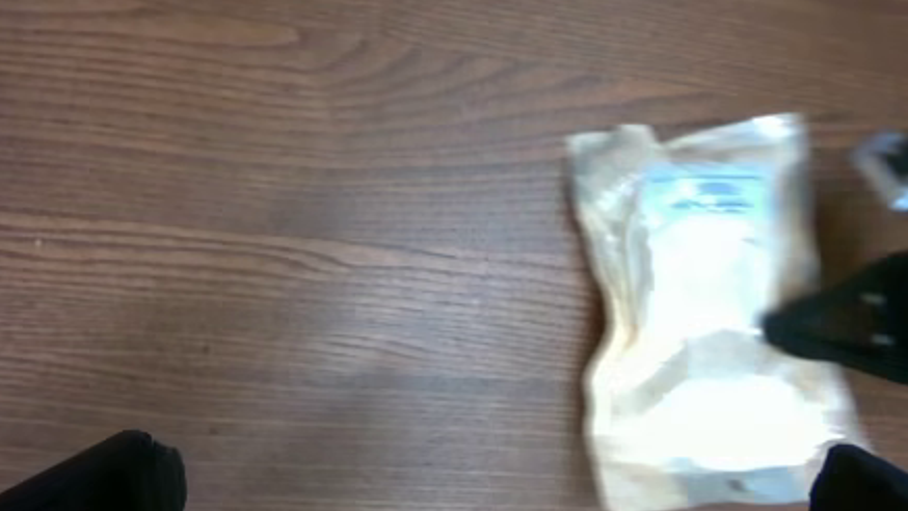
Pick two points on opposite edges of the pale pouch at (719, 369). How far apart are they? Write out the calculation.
True size: about 22.8 cm
Opposite edges: (702, 132), (730, 501)
Size in the image = sqrt((730 - 702)^2 + (501 - 132)^2) = 370 px
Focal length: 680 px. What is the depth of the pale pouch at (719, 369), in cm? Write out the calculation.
Depth = focal length * true size / size in the image = 680 * 22.8 / 370 = 41.9 cm
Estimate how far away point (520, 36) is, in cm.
42.1
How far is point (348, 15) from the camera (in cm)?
39.8
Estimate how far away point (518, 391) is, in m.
0.385
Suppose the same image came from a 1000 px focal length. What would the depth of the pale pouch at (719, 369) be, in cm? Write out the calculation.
Depth = focal length * true size / size in the image = 1000 * 22.8 / 370 = 61.6 cm
